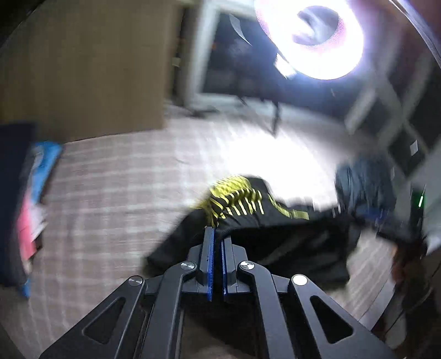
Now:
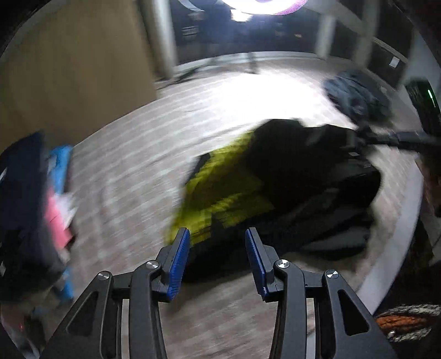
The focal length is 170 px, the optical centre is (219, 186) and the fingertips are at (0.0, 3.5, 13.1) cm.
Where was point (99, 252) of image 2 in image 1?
[58, 275]
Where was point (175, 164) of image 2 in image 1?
[146, 227]
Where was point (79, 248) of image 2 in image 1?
[41, 260]
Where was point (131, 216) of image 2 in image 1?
[92, 260]
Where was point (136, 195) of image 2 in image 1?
[102, 241]
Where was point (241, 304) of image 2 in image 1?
out of view
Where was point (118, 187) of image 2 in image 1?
[88, 223]
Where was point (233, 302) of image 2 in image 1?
out of view
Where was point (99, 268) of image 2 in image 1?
[55, 288]
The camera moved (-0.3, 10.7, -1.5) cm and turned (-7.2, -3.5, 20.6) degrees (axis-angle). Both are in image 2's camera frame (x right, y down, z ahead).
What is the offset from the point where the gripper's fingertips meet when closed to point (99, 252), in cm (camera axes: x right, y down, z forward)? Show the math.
In image 1: (58, 275)
Lens distortion: too large to triangulate
Depth by eye ≈ 20.8 cm
Right of the camera ≈ -19.2 cm
Down from the camera ≈ 10.6 cm
From the fingertips = (right, down, depth) − fingertips = (-19.2, 10.6, 20.8) − (0.0, 3.5, 13.1) = (-19.2, 7.1, 7.7) cm
Between the fingers? no
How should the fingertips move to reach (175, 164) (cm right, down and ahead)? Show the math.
In image 1: (146, 227)
Lens distortion: too large to triangulate
Depth by eye ≈ 28.8 cm
Right of the camera = (x − centre x) × depth / focal length = (175 − 219) × 28.8 / 170 = -7.5 cm
Down from the camera = (y − centre y) × depth / focal length = (164 − 186) × 28.8 / 170 = -3.7 cm
From the fingertips = (right, down, depth) − fingertips = (-7.5, -3.7, 28.8) − (0.0, 3.5, 13.1) = (-7.5, -7.2, 15.7) cm
Between the fingers? no
